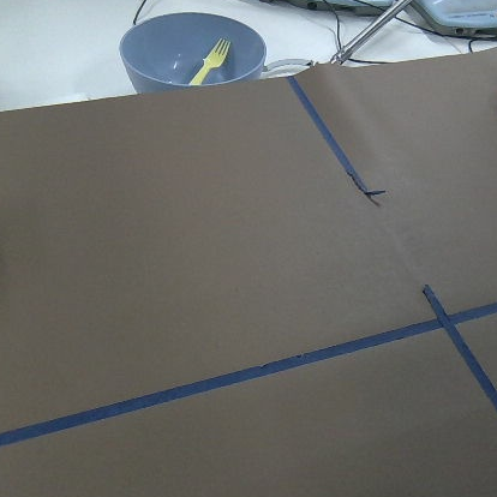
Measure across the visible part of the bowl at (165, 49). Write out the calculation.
Actual size ≈ 19.6 cm
Edges: (121, 57), (263, 41)
Apparent size = √((263 − 121)² + (57 − 41)²) = 143 px
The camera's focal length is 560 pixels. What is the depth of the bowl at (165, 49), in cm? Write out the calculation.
Depth = focal length × actual size / apparent size = 560 × 19.6 / 143 = 76.8 cm
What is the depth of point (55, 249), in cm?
50.4
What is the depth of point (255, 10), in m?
1.035
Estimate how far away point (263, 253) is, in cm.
51.8
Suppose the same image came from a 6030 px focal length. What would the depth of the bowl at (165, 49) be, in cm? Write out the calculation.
Depth = focal length × actual size / apparent size = 6030 × 19.6 / 143 = 826.5 cm
